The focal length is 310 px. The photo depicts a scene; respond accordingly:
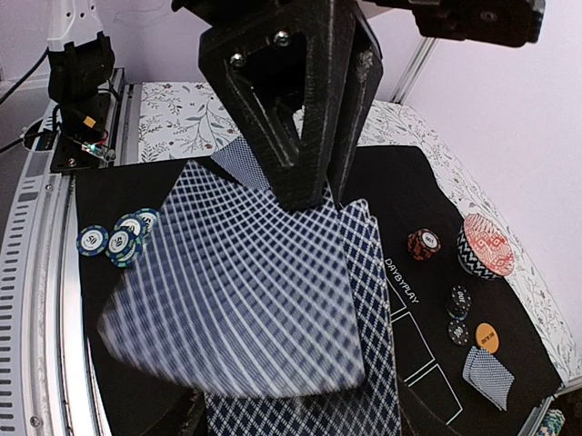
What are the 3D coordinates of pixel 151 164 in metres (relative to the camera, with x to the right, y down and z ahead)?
(-0.182, -0.066, 0.368)

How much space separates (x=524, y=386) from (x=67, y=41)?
2.494ft

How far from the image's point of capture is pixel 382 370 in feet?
0.235

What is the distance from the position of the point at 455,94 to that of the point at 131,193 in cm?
74.0

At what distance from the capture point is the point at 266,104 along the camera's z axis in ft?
0.404

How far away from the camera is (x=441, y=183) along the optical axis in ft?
1.918

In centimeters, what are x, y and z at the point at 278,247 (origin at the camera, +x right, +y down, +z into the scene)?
(-0.4, 0.9, 9.3)

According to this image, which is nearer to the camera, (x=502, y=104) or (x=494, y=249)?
(x=494, y=249)

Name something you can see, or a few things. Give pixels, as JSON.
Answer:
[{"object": "top card", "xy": [236, 300]}]

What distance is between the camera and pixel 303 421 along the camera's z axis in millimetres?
66

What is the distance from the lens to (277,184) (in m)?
0.109

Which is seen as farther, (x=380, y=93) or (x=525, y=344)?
(x=380, y=93)

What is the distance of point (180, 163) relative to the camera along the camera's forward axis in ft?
1.270

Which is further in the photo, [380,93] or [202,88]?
[380,93]

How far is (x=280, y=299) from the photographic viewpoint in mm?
81

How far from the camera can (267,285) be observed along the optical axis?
0.082 meters

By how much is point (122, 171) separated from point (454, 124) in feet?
2.393

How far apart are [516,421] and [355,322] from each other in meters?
0.435
